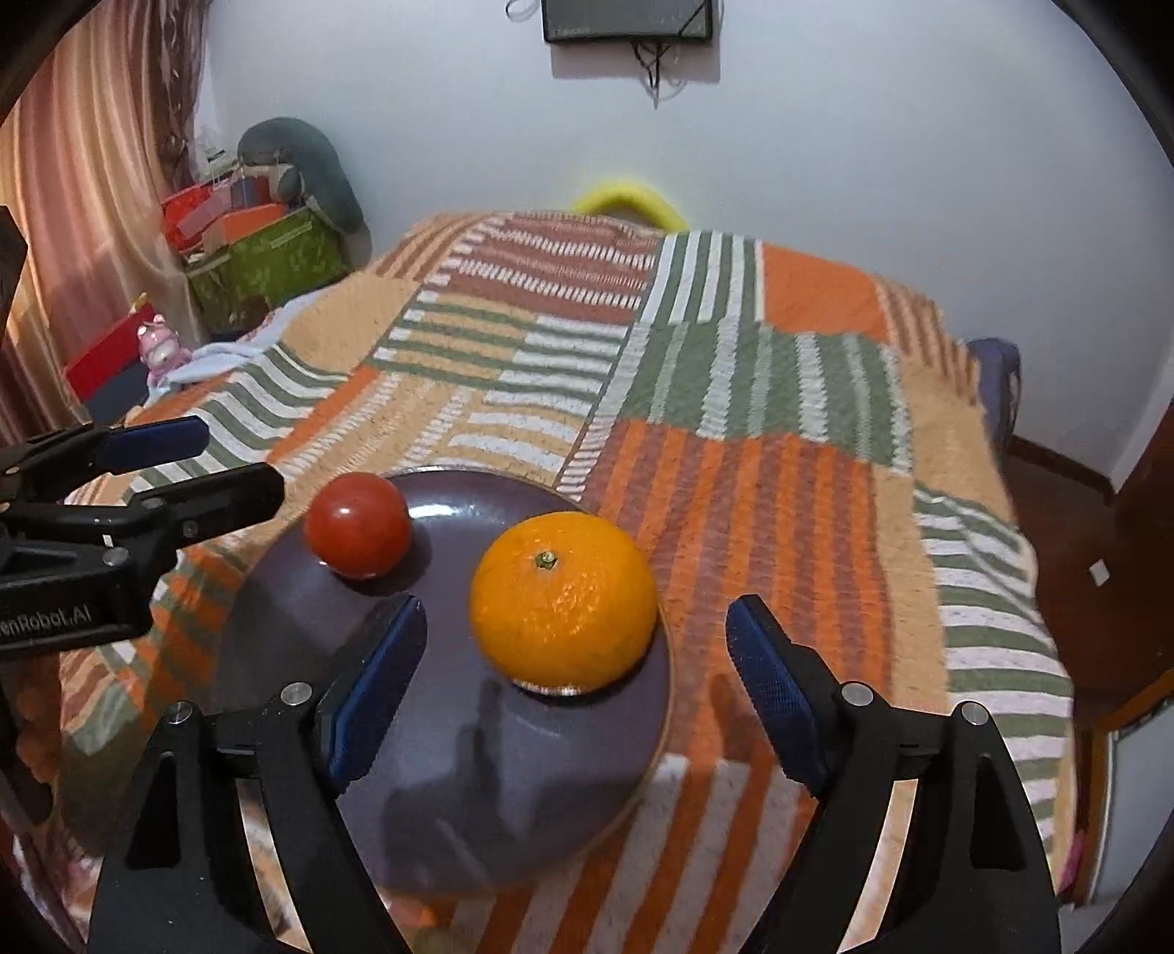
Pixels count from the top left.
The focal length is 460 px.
Prompt: the orange seen at (x=563, y=602) how wide
(in mm)
Response: Looks like 64 millimeters.

Prompt: The orange seen at (x=563, y=602) or the tomato seen at (x=358, y=523), which one's closer?
Response: Closer: the orange

